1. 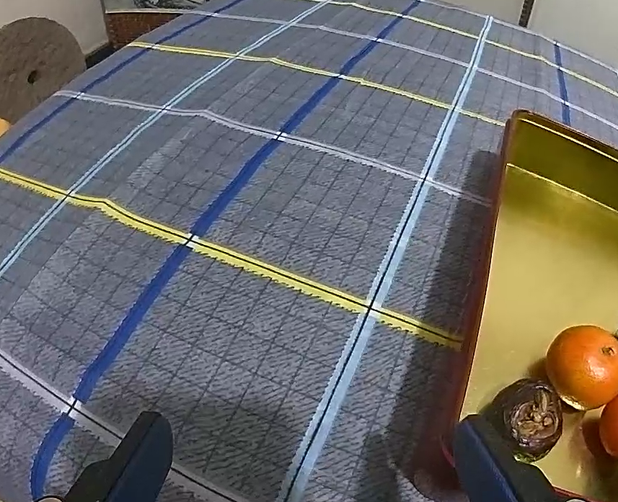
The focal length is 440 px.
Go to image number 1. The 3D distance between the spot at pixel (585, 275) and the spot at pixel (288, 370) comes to 18.6 cm.
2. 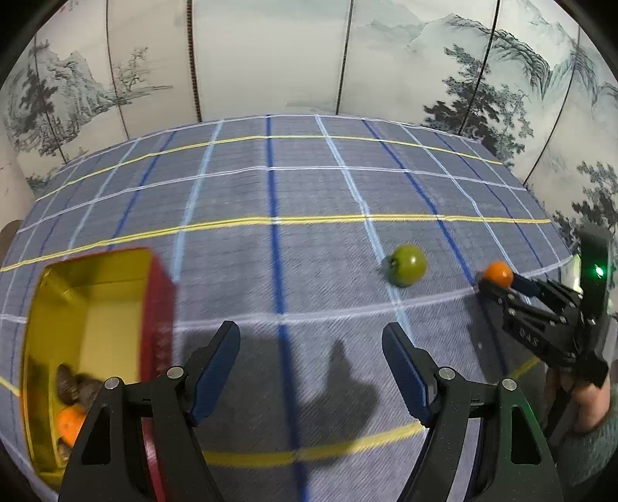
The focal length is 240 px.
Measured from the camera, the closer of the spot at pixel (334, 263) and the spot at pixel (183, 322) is the spot at pixel (183, 322).
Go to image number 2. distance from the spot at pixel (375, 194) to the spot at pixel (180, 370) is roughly 28.8 cm
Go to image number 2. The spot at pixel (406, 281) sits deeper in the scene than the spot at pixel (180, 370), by 12.8 cm.
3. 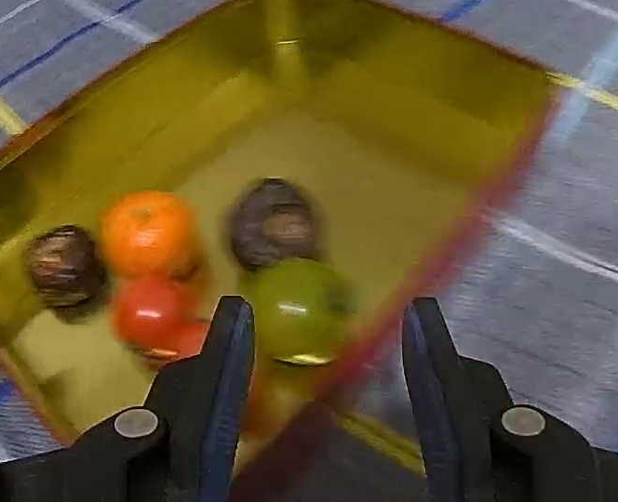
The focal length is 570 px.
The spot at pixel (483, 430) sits 8.0 cm from the camera.
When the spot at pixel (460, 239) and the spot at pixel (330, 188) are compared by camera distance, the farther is the spot at pixel (330, 188).
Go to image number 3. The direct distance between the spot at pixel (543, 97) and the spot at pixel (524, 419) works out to 19.1 cm.
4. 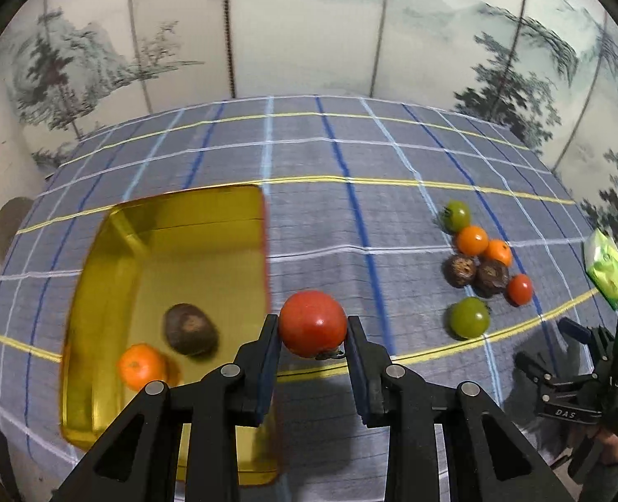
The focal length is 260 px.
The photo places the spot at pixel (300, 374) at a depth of 17.6 cm.
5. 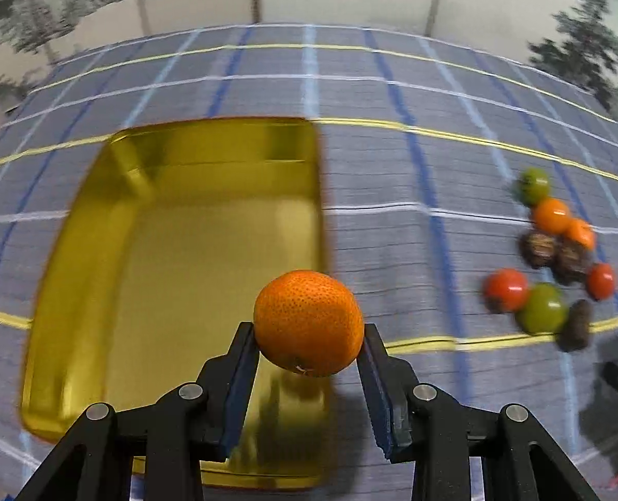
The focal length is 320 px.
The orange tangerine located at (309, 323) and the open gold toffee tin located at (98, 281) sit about 18.9 cm from each other.
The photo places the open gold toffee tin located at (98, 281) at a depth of 20.0 cm.
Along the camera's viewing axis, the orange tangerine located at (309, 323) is 9.5 cm out.
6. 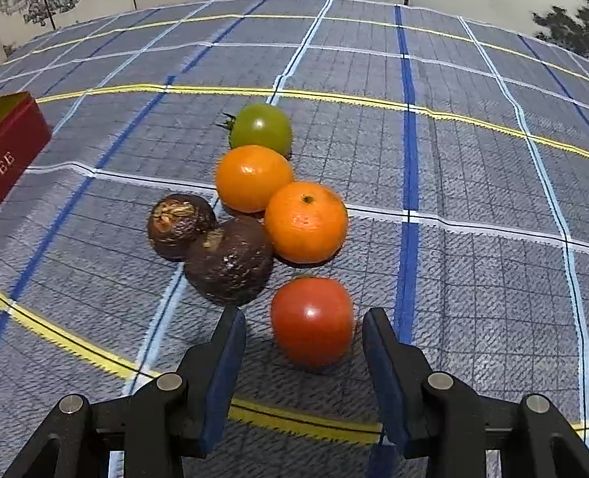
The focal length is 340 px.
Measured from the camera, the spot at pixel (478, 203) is 17.9 cm away.
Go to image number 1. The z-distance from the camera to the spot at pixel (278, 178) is 27.1 cm.
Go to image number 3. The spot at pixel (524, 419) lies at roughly 7.8 cm from the camera.
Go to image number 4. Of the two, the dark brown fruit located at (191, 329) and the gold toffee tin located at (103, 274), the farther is the gold toffee tin.
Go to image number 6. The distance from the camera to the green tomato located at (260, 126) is 17.8 cm.
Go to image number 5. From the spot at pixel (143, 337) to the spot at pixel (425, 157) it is 28.2 cm.
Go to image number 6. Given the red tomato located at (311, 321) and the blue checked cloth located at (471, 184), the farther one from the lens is the blue checked cloth.
